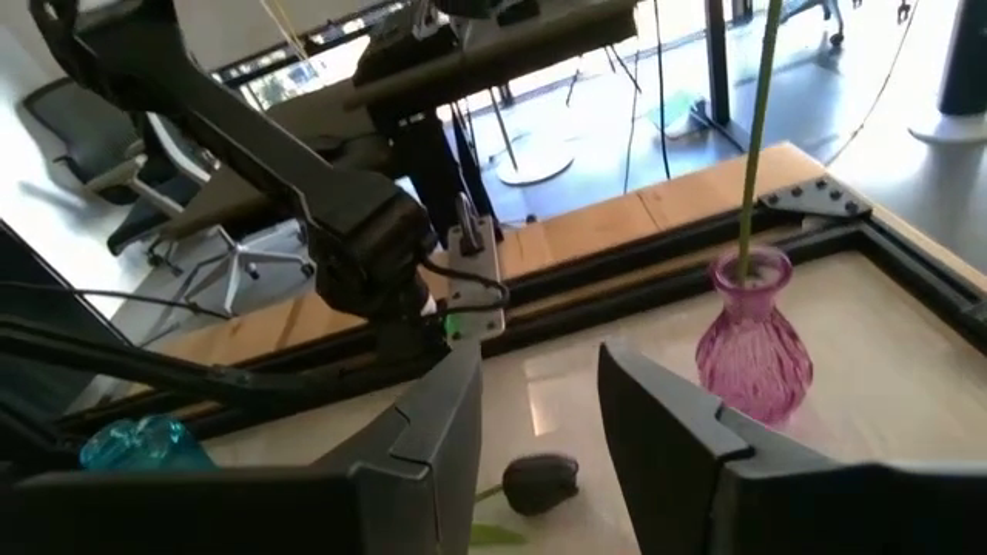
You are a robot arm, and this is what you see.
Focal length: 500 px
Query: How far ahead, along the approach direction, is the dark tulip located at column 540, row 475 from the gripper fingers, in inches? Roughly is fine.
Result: 5 inches.
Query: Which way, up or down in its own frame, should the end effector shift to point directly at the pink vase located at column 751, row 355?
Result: In the tool frame, the vertical direction toward the pink vase located at column 751, row 355 is down.
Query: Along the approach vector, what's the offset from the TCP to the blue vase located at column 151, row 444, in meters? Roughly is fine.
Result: 0.18 meters.
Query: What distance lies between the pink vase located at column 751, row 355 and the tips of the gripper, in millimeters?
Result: The fingertips are 208 millimeters from the pink vase located at column 751, row 355.
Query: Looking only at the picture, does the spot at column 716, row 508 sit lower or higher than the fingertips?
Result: In the picture, the spot at column 716, row 508 appears lower than the fingertips.
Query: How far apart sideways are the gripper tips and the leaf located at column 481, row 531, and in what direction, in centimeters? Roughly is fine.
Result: Best guess: 2 centimeters left.
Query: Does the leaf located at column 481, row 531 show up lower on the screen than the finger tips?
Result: Yes.
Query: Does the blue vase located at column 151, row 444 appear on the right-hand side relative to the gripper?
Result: no
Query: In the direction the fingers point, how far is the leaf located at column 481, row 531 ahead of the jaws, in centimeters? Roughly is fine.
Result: 12 centimeters from the fingertips.
